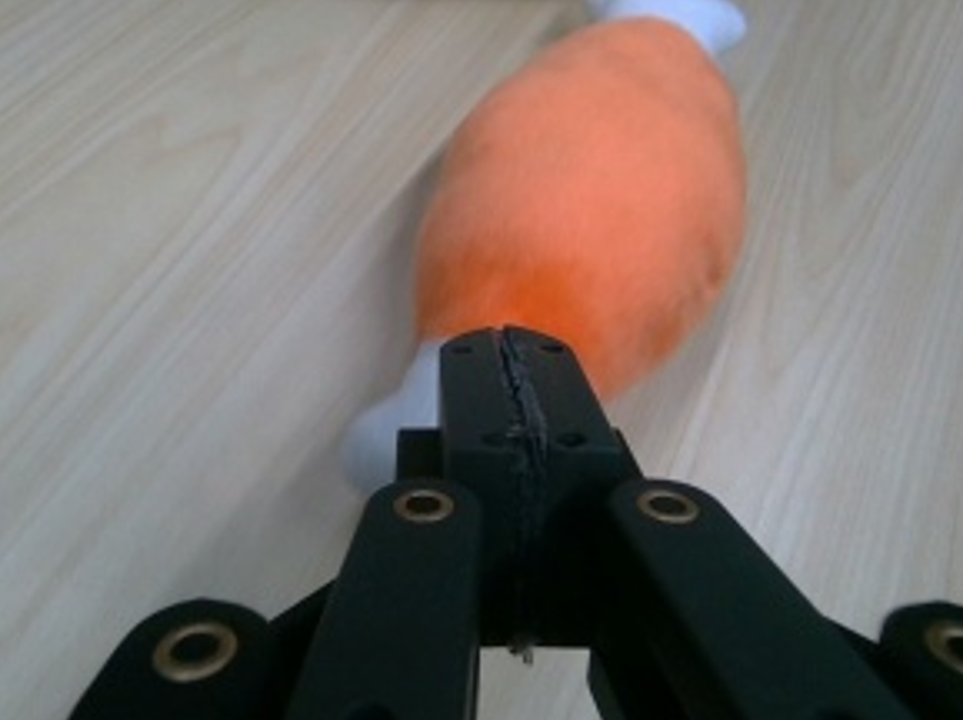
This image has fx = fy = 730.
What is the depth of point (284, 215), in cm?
20.4
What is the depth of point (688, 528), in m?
0.070
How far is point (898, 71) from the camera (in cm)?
26.8
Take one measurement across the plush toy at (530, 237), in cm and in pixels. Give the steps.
Real size ≈ 7.1 cm
Opposite edges: (430, 202), (712, 302)
Size in pixels = √((712 − 430)² + (302 − 202)²) = 299 px
